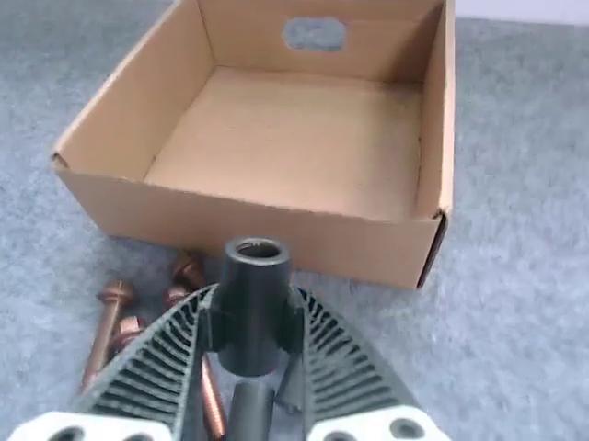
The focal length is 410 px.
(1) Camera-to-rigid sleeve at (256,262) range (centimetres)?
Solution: I'd say 10.4 centimeters.
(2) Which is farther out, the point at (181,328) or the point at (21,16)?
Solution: I'd go with the point at (21,16).
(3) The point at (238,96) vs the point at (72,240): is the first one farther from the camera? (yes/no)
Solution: yes
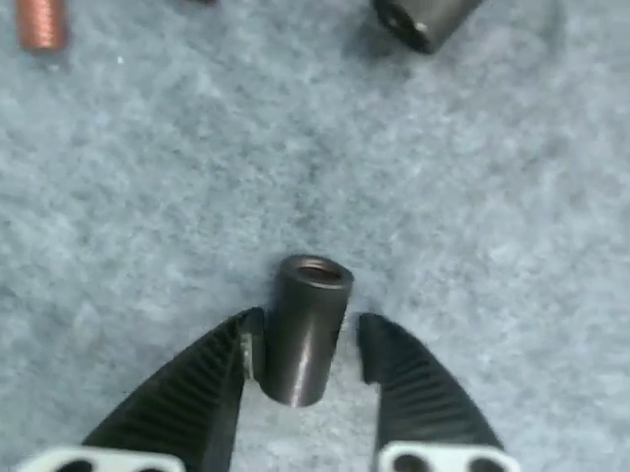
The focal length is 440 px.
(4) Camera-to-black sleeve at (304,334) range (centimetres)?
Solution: I'd say 10.6 centimeters.
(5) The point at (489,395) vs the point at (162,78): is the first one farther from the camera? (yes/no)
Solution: yes
